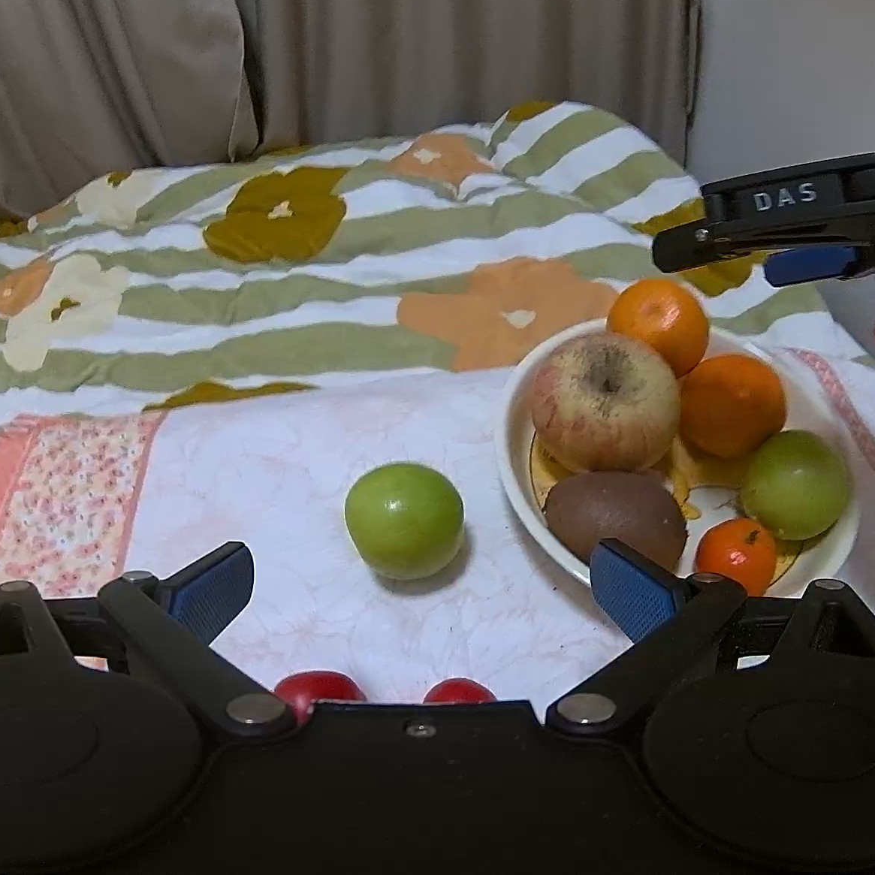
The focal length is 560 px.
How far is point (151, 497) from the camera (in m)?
0.295
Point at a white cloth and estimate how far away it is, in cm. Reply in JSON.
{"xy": [251, 470], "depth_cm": 30.5}
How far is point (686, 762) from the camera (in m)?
0.048
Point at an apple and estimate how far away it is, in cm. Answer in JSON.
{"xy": [607, 404], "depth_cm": 23.6}
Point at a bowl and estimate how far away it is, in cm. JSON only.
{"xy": [517, 478], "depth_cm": 25.5}
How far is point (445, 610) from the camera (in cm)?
24.1
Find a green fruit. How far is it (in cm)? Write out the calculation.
Pixel: (405, 520)
Endpoints: (404, 461), (404, 581)
Size in pixels = 581 - 461 = 120 px
Physical size ≈ 5.2 cm
Depth = focal length · physical size / size in pixels = 560 · 5.2 / 120 = 24.3 cm
